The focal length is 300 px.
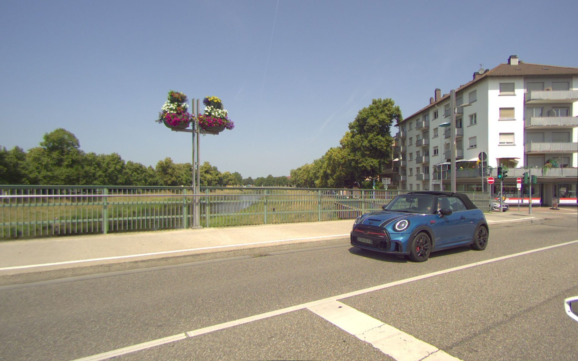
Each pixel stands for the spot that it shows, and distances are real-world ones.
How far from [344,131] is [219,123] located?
56.9 metres

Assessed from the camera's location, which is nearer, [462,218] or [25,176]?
[462,218]

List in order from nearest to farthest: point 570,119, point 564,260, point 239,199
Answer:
1. point 564,260
2. point 239,199
3. point 570,119

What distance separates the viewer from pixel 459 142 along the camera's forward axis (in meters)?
40.9

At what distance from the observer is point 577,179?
1360 inches

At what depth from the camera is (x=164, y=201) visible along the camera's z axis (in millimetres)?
8949

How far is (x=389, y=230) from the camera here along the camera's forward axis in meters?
6.68

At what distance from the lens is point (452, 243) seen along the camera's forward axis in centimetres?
692

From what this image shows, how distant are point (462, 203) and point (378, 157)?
153 ft

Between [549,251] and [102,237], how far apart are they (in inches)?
434

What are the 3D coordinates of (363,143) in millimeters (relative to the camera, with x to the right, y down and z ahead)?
(12843, -6810, 52840)

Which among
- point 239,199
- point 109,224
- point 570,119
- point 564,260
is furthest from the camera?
point 570,119

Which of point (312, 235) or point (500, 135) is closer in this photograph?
point (312, 235)

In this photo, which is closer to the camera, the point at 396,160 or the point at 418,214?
the point at 418,214

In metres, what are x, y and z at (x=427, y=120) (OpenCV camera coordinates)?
(22.80, -9.95, 49.61)

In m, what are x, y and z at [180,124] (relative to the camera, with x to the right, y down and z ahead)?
(-3.39, -1.71, 9.05)

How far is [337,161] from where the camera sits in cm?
6173

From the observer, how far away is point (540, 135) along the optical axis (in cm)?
3493

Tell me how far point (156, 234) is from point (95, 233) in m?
1.55

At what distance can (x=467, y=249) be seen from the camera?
729 cm

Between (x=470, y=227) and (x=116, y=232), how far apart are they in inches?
364

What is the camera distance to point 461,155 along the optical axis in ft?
131

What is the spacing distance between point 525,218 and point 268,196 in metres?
13.6
